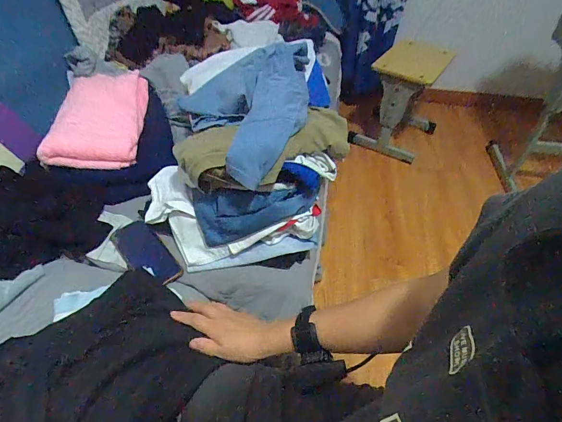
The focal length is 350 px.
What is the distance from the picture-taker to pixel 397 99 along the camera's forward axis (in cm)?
144.2

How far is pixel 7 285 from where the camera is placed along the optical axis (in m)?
0.595

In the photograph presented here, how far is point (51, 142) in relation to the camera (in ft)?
2.245

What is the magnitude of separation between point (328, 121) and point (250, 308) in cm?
37.6

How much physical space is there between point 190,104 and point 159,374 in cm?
46.2

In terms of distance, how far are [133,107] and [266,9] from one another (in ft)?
2.522

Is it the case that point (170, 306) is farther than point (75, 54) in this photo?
No

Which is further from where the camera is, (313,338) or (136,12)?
(136,12)

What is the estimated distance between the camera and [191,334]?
1.810ft

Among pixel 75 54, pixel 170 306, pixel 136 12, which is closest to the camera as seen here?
pixel 170 306

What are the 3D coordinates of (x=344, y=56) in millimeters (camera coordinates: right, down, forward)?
(283, -684, 1559)

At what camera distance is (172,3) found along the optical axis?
1397mm

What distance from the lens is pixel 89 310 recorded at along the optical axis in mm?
527

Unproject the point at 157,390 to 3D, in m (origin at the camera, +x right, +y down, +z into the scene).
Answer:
(-0.172, 0.249, 0.487)

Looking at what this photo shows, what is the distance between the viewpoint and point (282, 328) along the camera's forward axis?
506mm

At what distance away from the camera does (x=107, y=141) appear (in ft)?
2.407

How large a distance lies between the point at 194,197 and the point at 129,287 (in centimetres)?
18.7

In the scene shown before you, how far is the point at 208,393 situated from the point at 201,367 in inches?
1.59

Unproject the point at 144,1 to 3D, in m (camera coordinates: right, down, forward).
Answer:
(-0.473, -0.726, 1.215)

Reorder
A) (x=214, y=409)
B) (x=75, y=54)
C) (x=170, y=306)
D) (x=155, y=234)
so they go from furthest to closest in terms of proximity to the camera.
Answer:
1. (x=75, y=54)
2. (x=155, y=234)
3. (x=170, y=306)
4. (x=214, y=409)

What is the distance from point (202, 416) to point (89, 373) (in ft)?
0.537

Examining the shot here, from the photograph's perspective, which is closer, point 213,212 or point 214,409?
point 214,409

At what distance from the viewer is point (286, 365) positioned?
48.6cm
